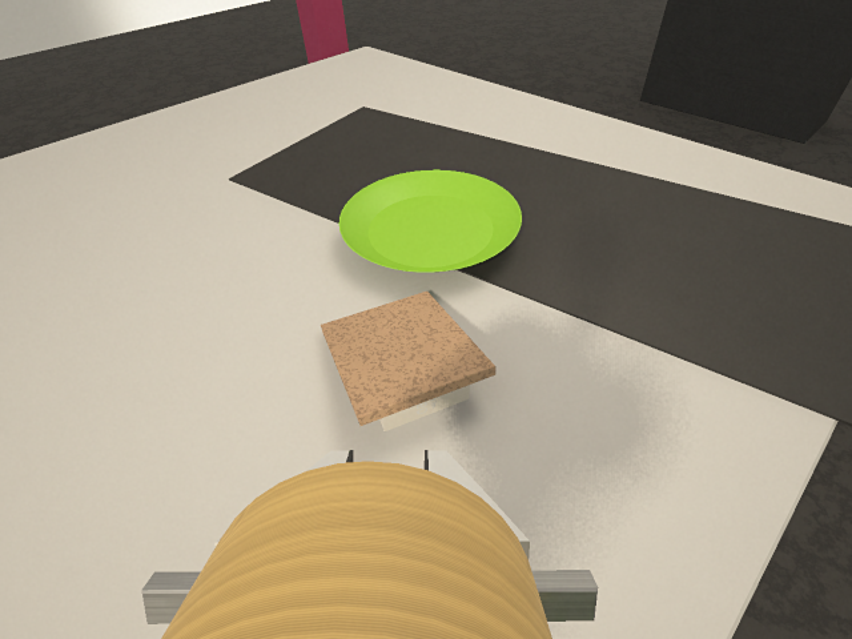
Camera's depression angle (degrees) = 45
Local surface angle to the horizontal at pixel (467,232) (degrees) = 0
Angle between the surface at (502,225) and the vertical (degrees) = 60
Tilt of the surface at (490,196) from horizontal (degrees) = 32
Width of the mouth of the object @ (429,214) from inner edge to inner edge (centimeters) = 16
